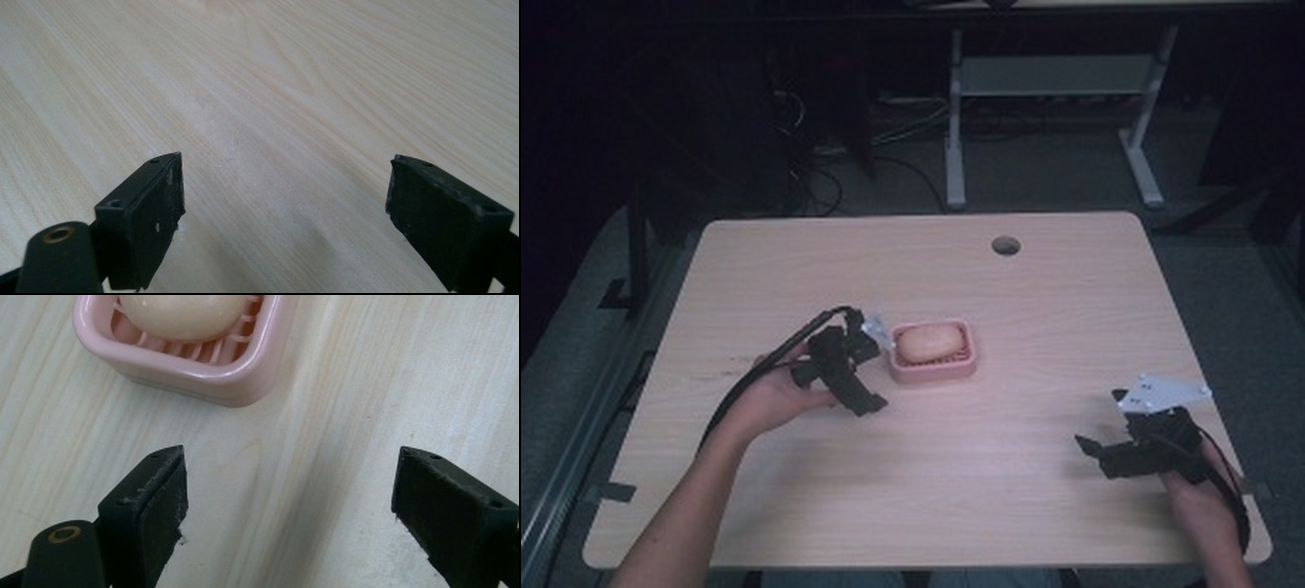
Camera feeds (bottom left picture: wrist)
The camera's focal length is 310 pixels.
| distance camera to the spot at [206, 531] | 14.5 centimetres |
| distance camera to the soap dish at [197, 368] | 12.1 centimetres |
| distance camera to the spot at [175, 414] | 15.3 centimetres |
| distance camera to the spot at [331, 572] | 13.8 centimetres |
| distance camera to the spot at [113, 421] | 15.6 centimetres |
